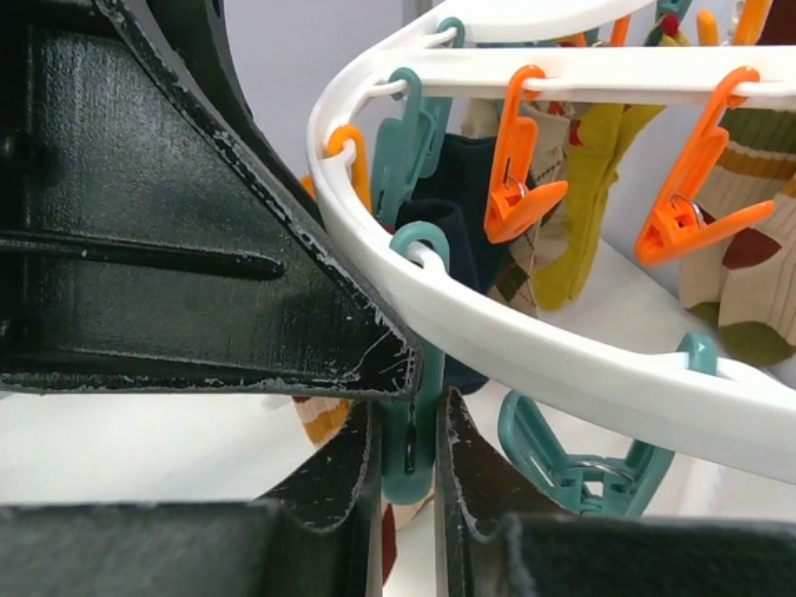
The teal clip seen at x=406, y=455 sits 2.3 centimeters from the gripper's fingertips.
